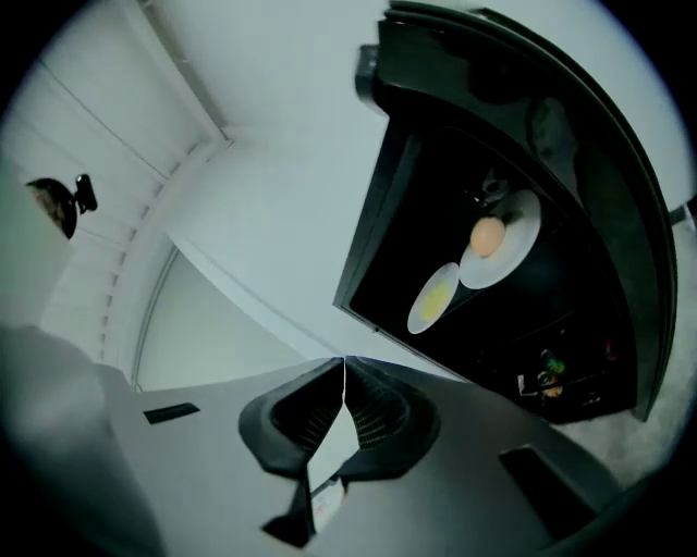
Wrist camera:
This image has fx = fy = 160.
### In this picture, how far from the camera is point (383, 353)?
69.3 centimeters.

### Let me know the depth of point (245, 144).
102.5 centimeters.

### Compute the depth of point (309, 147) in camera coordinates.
90.3 centimeters.

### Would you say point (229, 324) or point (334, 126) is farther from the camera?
Point (229, 324).

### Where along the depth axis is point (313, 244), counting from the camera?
79.9 centimeters.

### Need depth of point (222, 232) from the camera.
86.6 centimeters.

